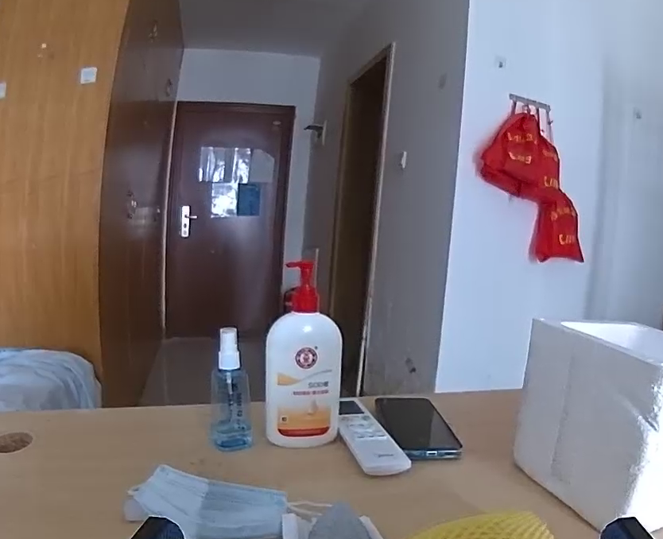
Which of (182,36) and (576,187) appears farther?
(182,36)

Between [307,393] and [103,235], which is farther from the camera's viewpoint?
[103,235]

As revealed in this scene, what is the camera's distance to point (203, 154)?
13.288ft

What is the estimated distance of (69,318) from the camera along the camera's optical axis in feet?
5.168

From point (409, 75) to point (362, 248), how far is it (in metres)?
1.243

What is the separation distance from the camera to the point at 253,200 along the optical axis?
4.202 metres

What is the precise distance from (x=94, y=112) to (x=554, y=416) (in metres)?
1.697

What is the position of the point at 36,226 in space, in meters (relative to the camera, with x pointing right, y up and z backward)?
(-1.046, 0.209, -1.516)

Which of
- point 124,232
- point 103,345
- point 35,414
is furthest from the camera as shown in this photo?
point 124,232

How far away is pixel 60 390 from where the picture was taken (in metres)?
1.320

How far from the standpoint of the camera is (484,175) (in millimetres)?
1775

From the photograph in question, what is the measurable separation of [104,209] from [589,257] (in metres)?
1.999

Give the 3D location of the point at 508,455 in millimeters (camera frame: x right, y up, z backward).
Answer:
(199, -206, -497)

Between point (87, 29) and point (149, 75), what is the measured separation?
0.860 metres

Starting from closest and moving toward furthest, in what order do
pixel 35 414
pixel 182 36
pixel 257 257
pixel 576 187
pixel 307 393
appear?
1. pixel 307 393
2. pixel 35 414
3. pixel 576 187
4. pixel 182 36
5. pixel 257 257

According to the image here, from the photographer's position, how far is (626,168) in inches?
78.21

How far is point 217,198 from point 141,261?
1498 millimetres

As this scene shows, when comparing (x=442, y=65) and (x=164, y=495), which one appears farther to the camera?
(x=442, y=65)

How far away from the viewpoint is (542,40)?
5.930ft

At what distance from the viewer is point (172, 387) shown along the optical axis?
2863 mm

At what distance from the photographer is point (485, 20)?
1741 millimetres

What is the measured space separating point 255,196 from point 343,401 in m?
3.747

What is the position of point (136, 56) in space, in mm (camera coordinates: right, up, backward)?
(-853, 963, -1878)
